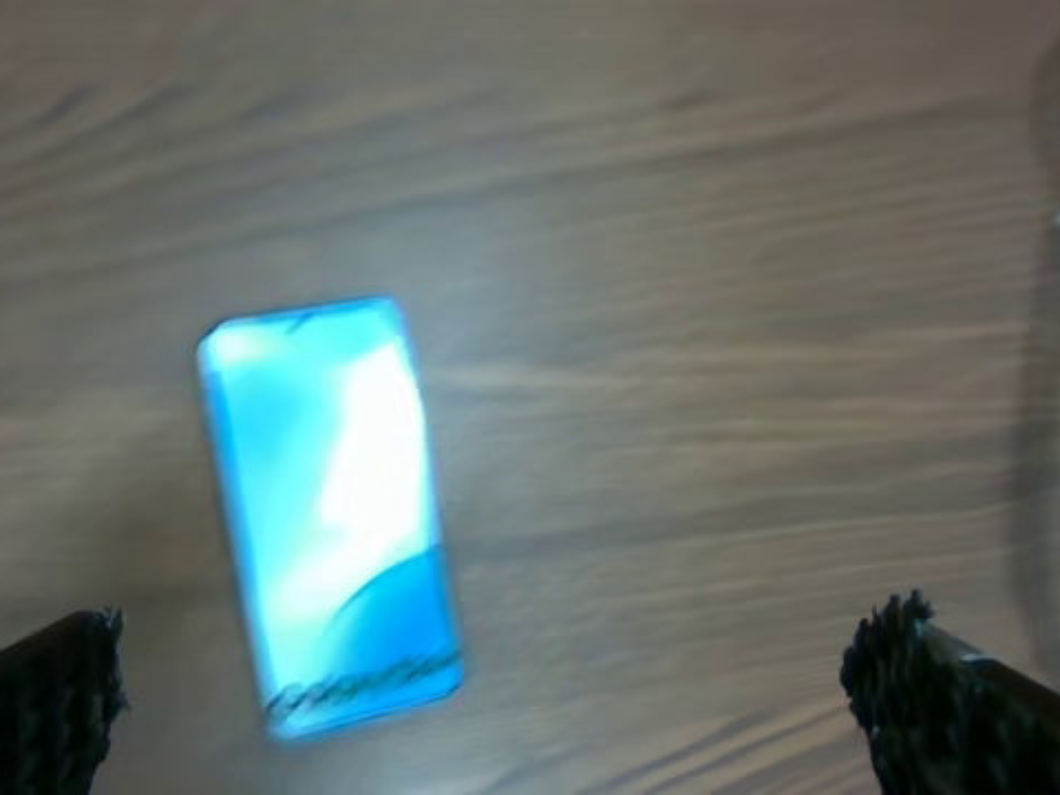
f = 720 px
**Question:** I'd like to know the width of the phone.
**Answer:** around 8 centimetres

**Question:** From the image, estimate how long the phone really is.
**Answer:** around 16 centimetres

**Question:** Camera distance of the phone?
**Answer:** around 28 centimetres

